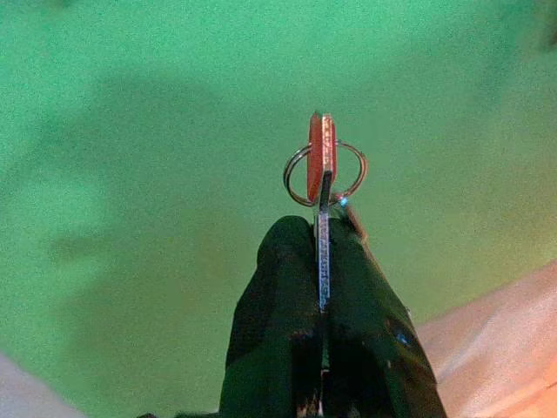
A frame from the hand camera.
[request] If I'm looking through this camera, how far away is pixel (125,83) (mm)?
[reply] 120
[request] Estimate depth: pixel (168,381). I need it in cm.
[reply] 22.1
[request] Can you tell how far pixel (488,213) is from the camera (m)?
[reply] 0.247
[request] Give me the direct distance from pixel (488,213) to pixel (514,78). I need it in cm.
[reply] 10.0
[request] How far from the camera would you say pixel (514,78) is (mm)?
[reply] 181
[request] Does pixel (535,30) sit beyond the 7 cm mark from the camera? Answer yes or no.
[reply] Yes.
